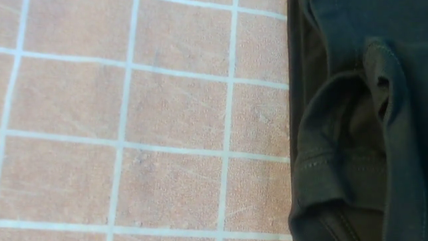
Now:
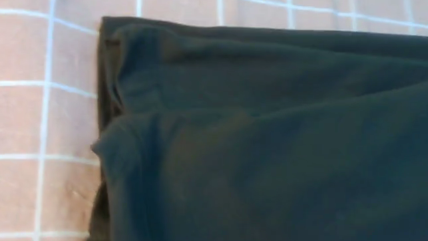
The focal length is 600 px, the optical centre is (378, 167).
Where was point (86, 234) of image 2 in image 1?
[272, 157]
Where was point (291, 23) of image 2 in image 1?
out of view
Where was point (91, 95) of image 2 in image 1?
[280, 16]
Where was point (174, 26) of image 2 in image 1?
out of view
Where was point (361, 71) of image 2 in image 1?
out of view
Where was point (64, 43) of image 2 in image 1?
out of view
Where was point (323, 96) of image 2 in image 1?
out of view
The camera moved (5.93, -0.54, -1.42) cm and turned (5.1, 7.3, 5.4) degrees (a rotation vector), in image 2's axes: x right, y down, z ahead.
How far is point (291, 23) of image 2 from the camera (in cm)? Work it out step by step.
Same point in image 1: out of view, so can't triangulate
Estimated depth ~ 41.8 cm
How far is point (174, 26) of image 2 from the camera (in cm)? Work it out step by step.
Same point in image 1: out of view, so can't triangulate
Estimated depth ~ 37.7 cm
